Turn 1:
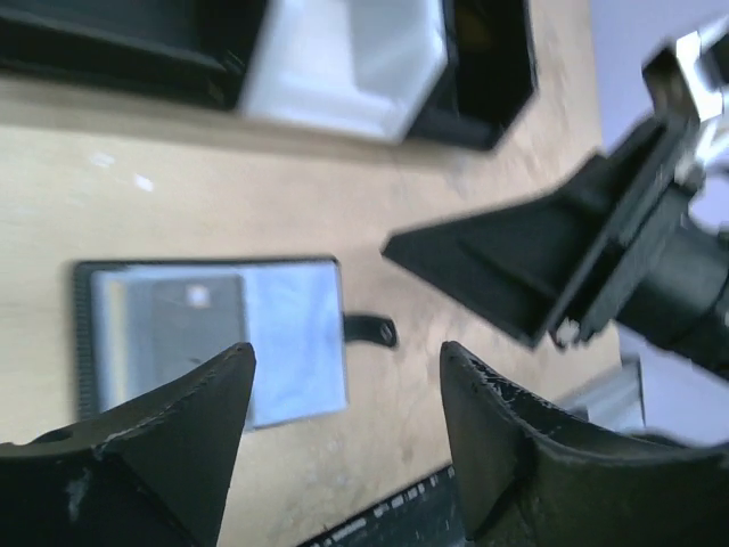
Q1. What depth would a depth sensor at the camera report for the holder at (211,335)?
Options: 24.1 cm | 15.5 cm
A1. 24.1 cm

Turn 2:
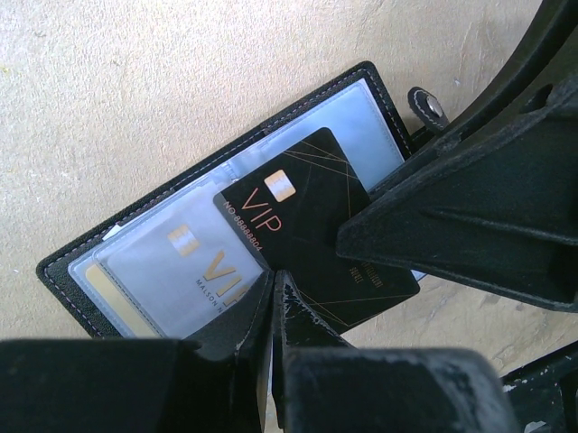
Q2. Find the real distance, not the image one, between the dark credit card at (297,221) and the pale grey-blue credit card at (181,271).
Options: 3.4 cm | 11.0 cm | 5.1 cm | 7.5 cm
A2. 5.1 cm

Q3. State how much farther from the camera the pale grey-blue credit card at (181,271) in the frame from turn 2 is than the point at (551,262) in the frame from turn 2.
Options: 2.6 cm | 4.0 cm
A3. 2.6 cm

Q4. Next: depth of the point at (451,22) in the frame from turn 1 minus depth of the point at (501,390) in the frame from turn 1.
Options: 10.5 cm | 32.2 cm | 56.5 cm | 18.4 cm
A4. 18.4 cm

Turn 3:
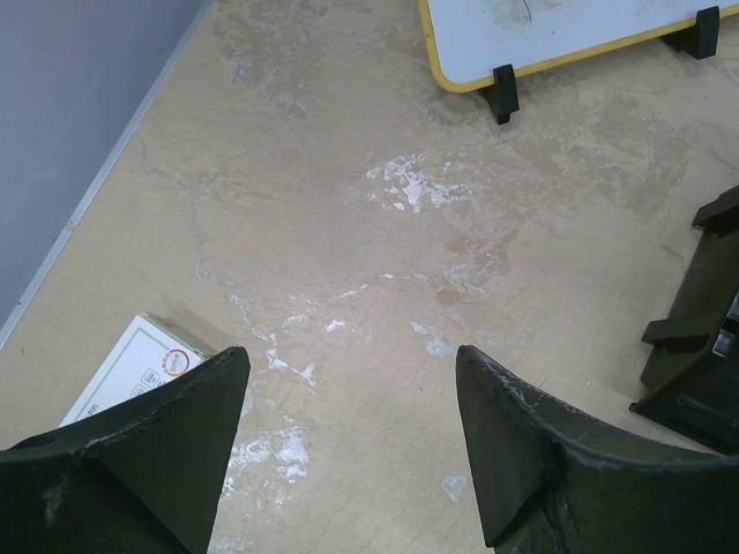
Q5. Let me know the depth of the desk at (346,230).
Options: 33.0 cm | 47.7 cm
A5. 33.0 cm

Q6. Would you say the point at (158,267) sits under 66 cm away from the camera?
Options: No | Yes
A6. Yes

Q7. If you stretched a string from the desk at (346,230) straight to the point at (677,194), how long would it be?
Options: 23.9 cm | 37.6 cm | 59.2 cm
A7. 23.9 cm

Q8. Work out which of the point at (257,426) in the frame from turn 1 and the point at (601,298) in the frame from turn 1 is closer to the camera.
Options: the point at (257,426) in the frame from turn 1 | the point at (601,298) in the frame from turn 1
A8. the point at (601,298) in the frame from turn 1

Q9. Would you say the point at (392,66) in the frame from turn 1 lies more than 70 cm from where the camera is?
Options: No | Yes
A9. No

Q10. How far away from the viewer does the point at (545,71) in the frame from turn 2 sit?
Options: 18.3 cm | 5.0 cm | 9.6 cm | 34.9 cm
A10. 9.6 cm

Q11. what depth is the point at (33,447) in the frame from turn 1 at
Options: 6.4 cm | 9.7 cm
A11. 6.4 cm

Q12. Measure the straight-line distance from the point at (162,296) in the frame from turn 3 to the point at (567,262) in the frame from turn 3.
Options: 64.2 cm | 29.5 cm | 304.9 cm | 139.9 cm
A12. 29.5 cm

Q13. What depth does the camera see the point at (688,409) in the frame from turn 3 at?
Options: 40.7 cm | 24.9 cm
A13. 24.9 cm

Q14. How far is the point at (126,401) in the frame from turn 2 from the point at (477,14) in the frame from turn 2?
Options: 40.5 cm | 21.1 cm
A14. 21.1 cm

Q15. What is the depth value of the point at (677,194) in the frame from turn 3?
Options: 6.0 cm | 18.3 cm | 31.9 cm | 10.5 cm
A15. 31.9 cm

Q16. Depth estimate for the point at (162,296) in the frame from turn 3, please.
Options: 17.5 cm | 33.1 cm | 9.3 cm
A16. 33.1 cm

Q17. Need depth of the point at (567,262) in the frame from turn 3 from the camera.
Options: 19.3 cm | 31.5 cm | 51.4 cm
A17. 31.5 cm

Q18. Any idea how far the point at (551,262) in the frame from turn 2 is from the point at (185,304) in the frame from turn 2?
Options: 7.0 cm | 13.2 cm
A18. 13.2 cm

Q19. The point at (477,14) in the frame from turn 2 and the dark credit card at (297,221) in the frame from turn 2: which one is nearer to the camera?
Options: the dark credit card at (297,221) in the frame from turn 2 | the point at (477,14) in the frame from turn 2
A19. the dark credit card at (297,221) in the frame from turn 2

